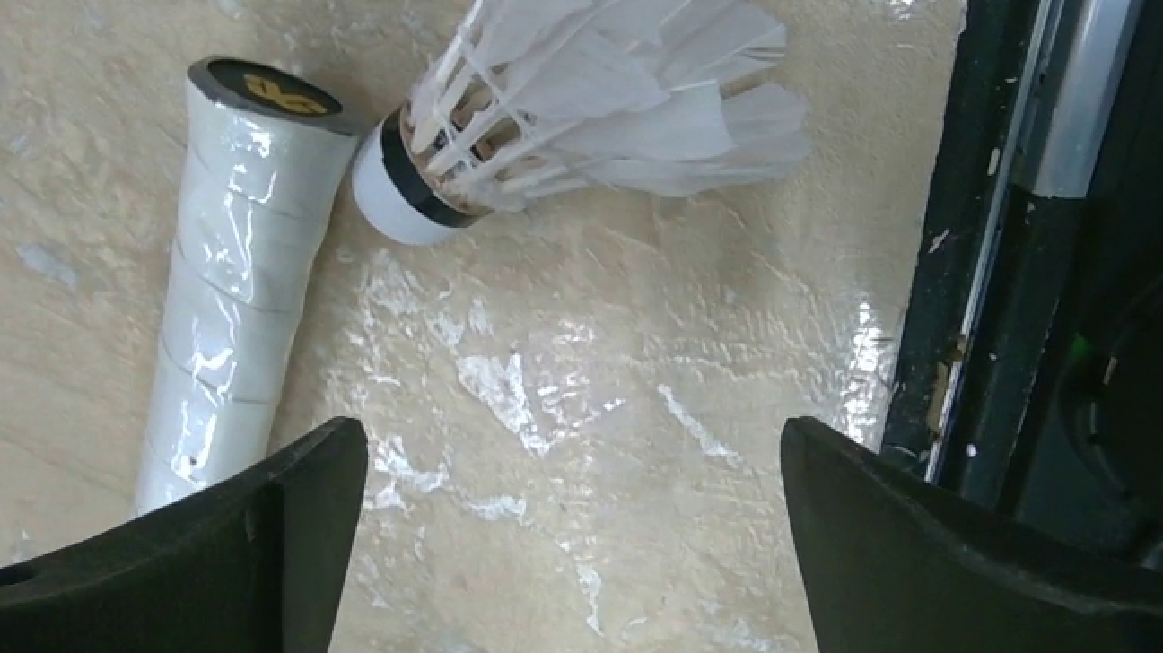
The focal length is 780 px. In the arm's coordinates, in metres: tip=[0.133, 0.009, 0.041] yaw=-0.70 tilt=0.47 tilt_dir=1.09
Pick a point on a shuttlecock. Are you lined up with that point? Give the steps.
Shuttlecock: pixel (587, 90)
Where the gripper would land: (595, 349)
Offset right in the picture: about 0.003 m
Offset up in the picture: about 0.064 m
Picture right, in the arm's axes = (cos(yaw), sin(yaw)) = (cos(-0.70), sin(-0.70)) = (0.765, -0.644)
Picture up, in the arm's axes = (-sin(yaw), cos(yaw)) = (0.644, 0.765)
Move = offset right * picture right + offset up * picture up = 0.003 * (0.765, -0.644) + 0.064 * (0.644, 0.765) = (0.044, 0.047) m
Target = tip + move = (0.133, 0.009) + (0.044, 0.047) = (0.177, 0.056) m
Length of the move = sqrt(0.044^2 + 0.047^2) = 0.064 m
Lined up (within 0.02 m)? 0.064 >= 0.02, so no
